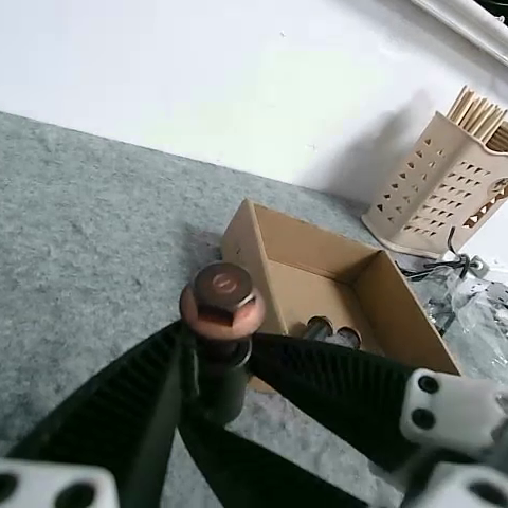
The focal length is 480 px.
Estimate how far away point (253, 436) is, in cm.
25.5
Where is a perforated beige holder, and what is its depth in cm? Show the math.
Location: (453, 182)
Edges: (404, 252), (483, 145)
Size in the image = sqrt((483 - 404)^2 + (252 - 145)^2) = 133 px
Physical size: about 14.9 cm
Depth = focal length * physical size / size in the image = 480 * 14.9 / 133 = 53.8 cm
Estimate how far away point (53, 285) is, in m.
0.271
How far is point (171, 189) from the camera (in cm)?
42.1
